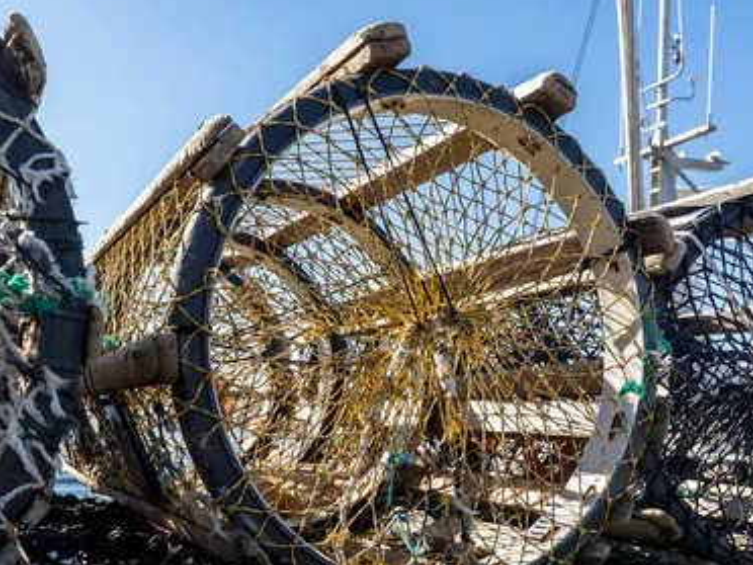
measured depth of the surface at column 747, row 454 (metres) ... 1.50
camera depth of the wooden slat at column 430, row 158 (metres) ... 1.43
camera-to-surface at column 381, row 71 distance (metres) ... 1.22
